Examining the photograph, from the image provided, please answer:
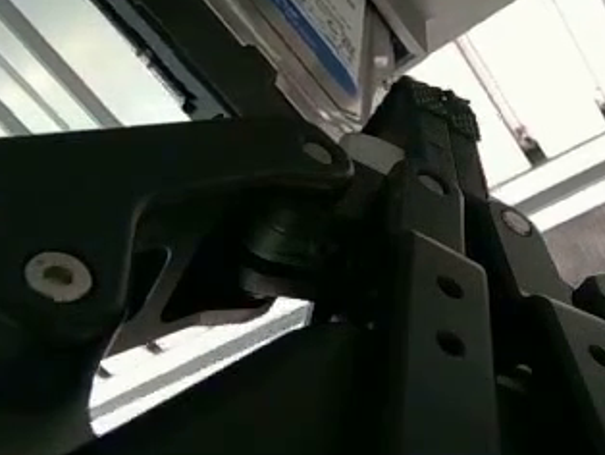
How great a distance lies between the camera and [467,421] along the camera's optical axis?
74 mm

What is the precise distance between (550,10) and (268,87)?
0.610ft

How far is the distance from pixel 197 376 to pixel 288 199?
1.198 ft

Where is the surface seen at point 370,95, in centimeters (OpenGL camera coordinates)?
(2.0, 3.9, -22.5)

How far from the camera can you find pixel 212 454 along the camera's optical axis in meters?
0.069

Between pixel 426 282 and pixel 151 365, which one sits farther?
pixel 151 365

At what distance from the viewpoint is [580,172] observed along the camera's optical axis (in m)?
0.355

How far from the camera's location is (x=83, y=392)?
0.251 ft

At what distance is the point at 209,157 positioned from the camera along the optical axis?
0.100 metres

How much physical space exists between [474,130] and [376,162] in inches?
1.40

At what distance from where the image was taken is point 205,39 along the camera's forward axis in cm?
16.6

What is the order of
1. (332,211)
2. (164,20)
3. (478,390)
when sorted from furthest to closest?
(164,20) → (332,211) → (478,390)

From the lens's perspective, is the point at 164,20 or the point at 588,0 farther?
the point at 588,0

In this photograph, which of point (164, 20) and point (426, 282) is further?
point (164, 20)

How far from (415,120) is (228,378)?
3.14 inches

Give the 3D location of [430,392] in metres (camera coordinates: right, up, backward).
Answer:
(0.013, -0.016, -0.075)

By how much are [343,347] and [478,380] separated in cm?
1.5

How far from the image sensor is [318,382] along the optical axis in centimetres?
8.1

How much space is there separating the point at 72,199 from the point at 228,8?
9.4 centimetres

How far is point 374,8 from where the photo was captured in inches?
10.82

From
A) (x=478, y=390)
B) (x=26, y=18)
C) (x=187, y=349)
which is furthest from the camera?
(x=187, y=349)

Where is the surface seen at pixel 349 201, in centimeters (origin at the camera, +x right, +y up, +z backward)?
(0.7, 0.4, -11.3)

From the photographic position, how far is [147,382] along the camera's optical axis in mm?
466
